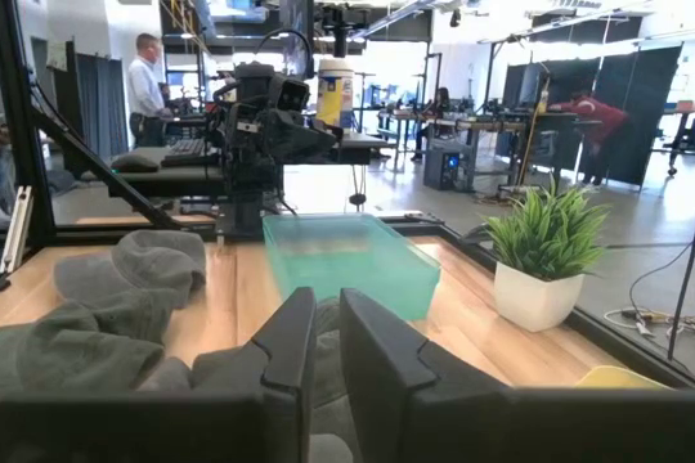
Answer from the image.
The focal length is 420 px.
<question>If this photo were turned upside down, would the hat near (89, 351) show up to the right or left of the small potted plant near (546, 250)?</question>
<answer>Right</answer>
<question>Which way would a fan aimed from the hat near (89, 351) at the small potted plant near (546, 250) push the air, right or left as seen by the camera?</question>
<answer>Right</answer>
